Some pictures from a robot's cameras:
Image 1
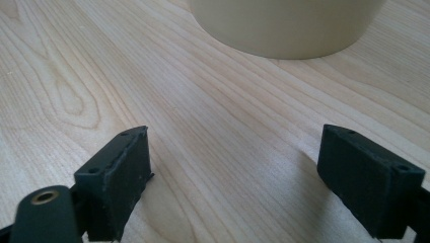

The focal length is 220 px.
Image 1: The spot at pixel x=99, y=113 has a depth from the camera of 11.6 cm.
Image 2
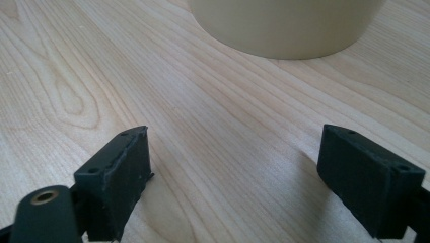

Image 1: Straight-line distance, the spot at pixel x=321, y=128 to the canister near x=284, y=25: 5.7 cm.
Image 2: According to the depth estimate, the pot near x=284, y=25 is 11.4 cm from the camera.
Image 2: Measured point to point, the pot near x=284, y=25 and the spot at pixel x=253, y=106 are 4.5 cm apart.
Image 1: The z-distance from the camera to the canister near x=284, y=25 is 11.4 cm.
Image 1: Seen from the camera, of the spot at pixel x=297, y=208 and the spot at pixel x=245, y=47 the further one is the spot at pixel x=245, y=47.
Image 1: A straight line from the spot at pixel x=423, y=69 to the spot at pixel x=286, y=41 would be 8.5 cm long.
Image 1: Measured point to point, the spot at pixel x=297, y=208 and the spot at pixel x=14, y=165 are 13.1 cm apart.
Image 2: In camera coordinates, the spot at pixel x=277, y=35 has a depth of 12.0 cm.
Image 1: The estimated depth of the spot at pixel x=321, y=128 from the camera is 11.2 cm.
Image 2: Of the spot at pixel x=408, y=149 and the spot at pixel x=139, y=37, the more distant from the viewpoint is the spot at pixel x=139, y=37.
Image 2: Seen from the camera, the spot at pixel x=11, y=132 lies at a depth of 11.1 cm.
